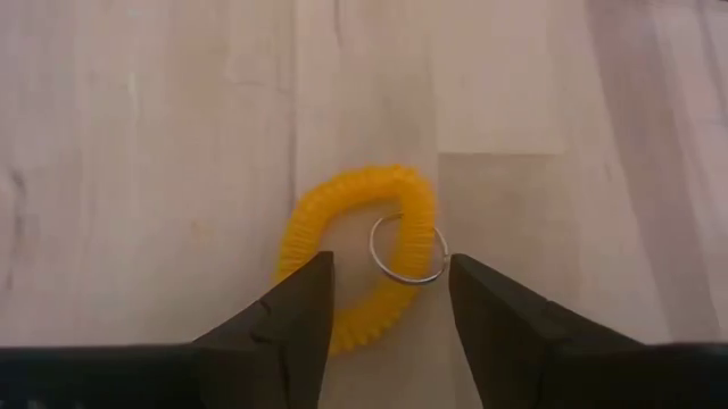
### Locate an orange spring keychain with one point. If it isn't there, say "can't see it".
x=355, y=260

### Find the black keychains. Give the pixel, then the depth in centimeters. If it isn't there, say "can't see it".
can't see it

